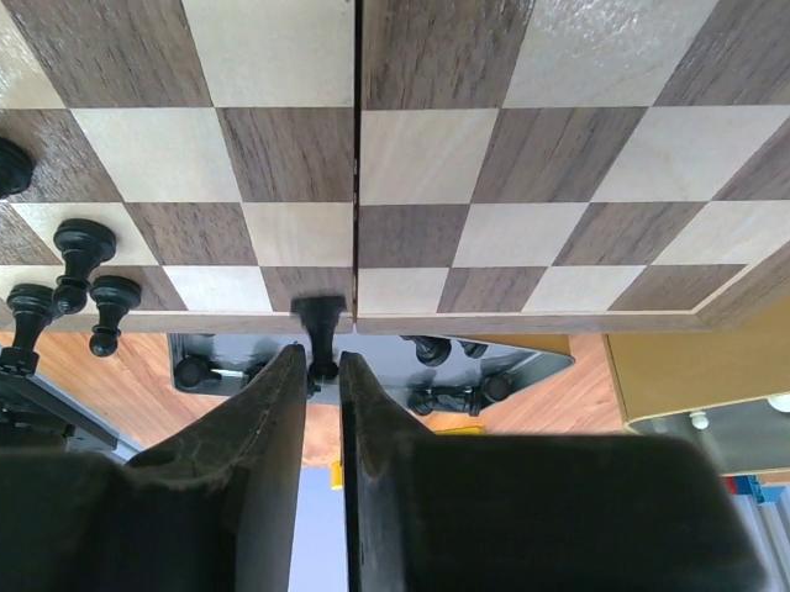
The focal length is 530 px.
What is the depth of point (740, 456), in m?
0.329
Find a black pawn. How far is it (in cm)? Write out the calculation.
Position in the image: (116, 292)
Edges: (115, 276), (115, 350)
Size in the image = 350 − 276 = 74 px
Physical size ≈ 2.3 cm
Distance from the camera = focal length × physical size ÷ size in the image = 530 × 2.3 ÷ 74 = 16.5 cm
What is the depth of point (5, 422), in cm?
36.8
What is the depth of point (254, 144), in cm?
11.4
